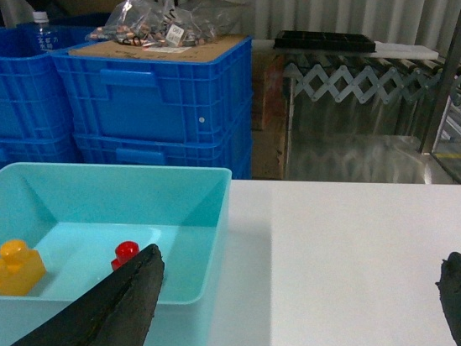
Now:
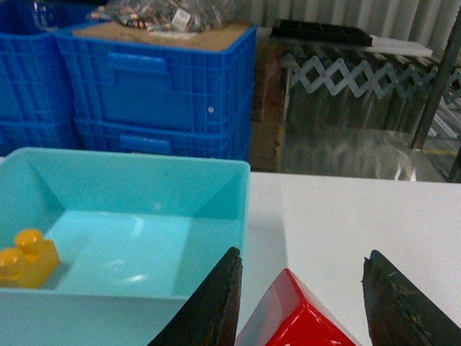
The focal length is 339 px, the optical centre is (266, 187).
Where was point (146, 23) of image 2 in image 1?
[142, 40]
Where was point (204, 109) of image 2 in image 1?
[195, 120]
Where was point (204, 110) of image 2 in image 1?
[195, 120]
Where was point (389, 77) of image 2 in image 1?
[394, 82]
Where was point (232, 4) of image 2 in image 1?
[226, 17]
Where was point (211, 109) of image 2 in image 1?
[202, 119]
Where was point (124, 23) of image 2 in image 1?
[121, 41]
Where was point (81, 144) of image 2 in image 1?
[80, 158]
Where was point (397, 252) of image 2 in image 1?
[388, 256]
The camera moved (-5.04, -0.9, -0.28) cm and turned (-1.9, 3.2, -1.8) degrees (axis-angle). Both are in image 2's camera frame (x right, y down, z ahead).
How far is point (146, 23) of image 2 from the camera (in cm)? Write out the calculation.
In image 1: (142, 40)
Lens distortion: small
Corrected for the turn = (142, 40) rotated by (1.9, -3.2, 1.8) degrees = (123, 19)
Parallax in x = 123 - 146 = -23 px
Pixels from centre = 123 - 266 = -143 px
Depth = (focal length * move right - pixels from centre * move ahead) / parallax = (339 * (-5.04) - (-143) * (-0.28)) / (-23) = (-1708.56 - 40.04) / (-23) = -1748.6 / (-23) = 76.0 cm
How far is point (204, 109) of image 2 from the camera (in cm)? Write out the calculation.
In image 1: (195, 120)
Lens distortion: small
Corrected for the turn = (195, 120) rotated by (1.9, -3.2, 1.8) degrees = (177, 105)
Parallax in x = 177 - 204 = -27 px
Pixels from centre = 177 - 266 = -89 px
Depth = (focal length * move right - pixels from centre * move ahead) / parallax = (339 * (-5.04) - (-89) * (-0.28)) / (-27) = (-1708.56 - 24.92) / (-27) = -1733.48 / (-27) = 64.2 cm
